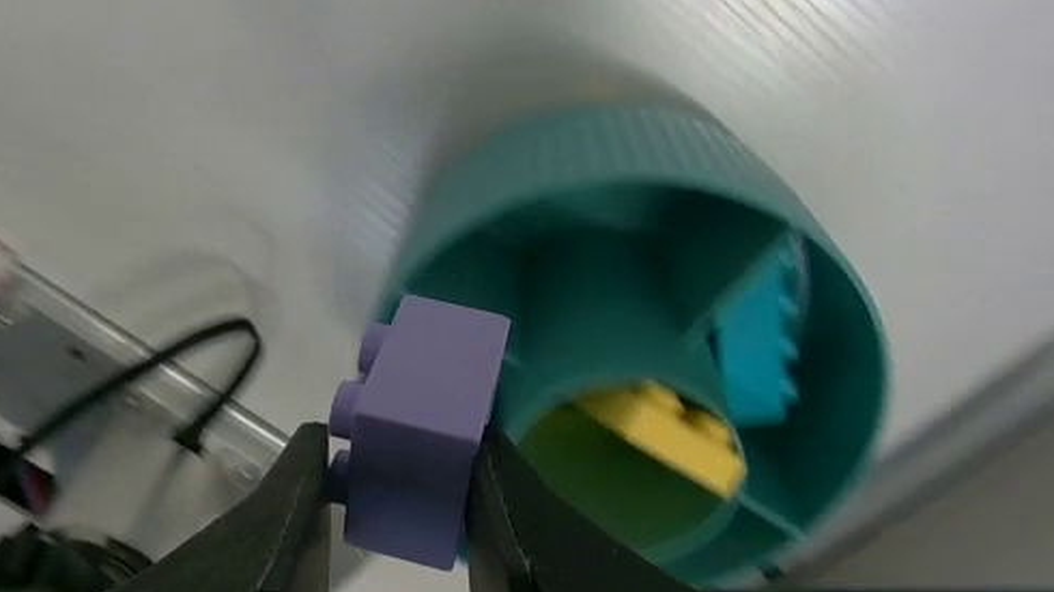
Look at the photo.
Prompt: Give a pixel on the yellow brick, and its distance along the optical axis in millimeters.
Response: (661,431), 200 millimeters

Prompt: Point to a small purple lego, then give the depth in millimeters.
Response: (426,431), 124 millimeters

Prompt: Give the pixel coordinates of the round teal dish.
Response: (616,147)

